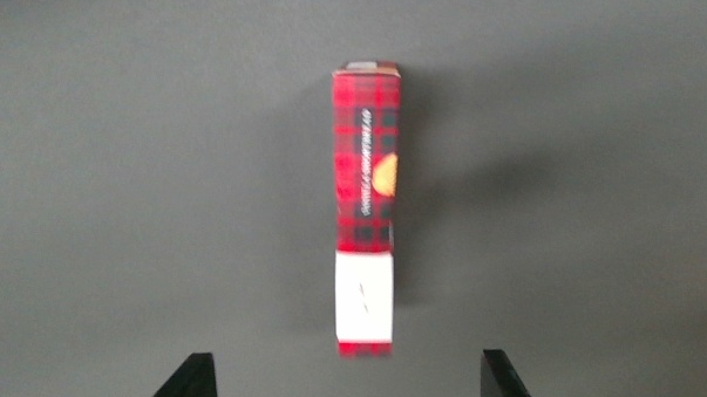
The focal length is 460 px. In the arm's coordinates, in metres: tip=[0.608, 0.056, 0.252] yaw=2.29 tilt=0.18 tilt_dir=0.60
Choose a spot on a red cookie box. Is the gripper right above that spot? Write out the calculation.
Red cookie box: at (366, 209)
Going straight down, the gripper lands at: (363, 212)
Gap right in the image ~ 0.003 m
Gap up in the image ~ 0.003 m
Image right, in the arm's axes = (cos(yaw), sin(yaw)) = (cos(2.29), sin(2.29)) = (-0.659, 0.752)
Image up, in the arm's axes = (-sin(yaw), cos(yaw)) = (-0.752, -0.659)
Move = gap right * image right + gap up * image up = 0.003 * (-0.659, 0.752) + 0.003 * (-0.752, -0.659) = (-0.004, 0.000) m
Target = tip + move = (0.608, 0.056) + (-0.004, 0.000) = (0.604, 0.056) m
Length of the move = sqrt((-0.004)**2 + 0.000**2) = 0.004 m
Lined up (within 0.02 m)? 0.004 < 0.02, so yes
